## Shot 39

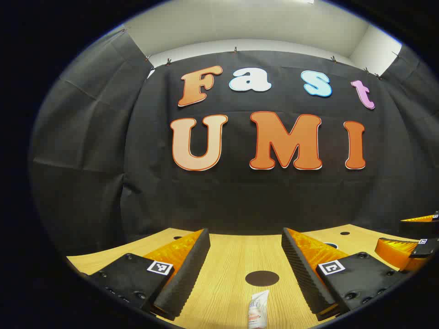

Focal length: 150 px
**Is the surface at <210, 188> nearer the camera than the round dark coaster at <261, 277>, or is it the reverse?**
Going with the round dark coaster at <261, 277>.

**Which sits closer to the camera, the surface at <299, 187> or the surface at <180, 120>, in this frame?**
Pretty sure it's the surface at <299, 187>.

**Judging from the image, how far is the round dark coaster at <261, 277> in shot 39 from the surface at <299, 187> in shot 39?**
~50.7 cm

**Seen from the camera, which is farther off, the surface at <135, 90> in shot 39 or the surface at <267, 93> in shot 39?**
The more distant is the surface at <135, 90> in shot 39.

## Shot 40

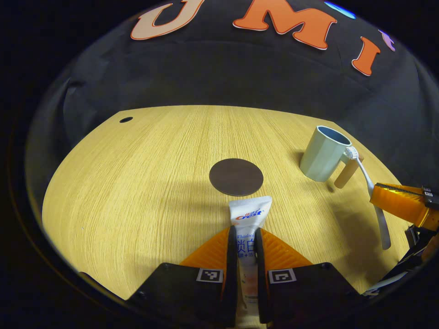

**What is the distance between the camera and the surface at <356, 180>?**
Its depth is about 24.3 cm.

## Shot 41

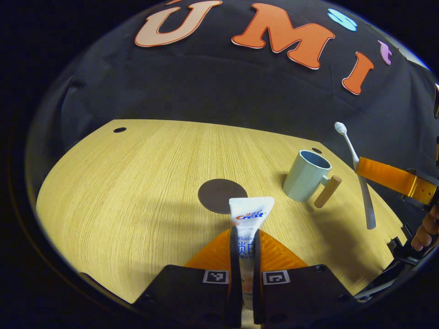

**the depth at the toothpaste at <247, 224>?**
I'd say 12.8 cm.

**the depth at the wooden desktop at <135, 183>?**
Around 26.5 cm.

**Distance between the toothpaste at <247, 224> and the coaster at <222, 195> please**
Around 14.5 cm.

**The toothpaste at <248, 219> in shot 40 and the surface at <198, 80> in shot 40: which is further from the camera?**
The more distant is the surface at <198, 80> in shot 40.

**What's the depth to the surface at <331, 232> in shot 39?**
Somewhere near 49.5 cm.

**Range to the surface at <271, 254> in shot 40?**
Close to 8.4 cm.

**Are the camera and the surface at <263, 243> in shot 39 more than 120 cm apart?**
No

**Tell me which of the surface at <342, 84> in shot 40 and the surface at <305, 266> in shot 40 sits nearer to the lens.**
Closer: the surface at <305, 266> in shot 40

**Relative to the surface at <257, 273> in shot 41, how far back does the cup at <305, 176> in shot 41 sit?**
Roughly 18.1 cm farther from the camera.

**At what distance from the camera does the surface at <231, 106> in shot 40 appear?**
It's 55.4 cm away.

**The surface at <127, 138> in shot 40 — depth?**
35.6 cm, roughly.

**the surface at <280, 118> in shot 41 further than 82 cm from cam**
No

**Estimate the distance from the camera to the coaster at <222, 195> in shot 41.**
The coaster at <222, 195> in shot 41 sits about 27.2 cm away.

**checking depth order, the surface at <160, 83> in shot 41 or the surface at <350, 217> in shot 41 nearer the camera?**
The nearer one is the surface at <350, 217> in shot 41.

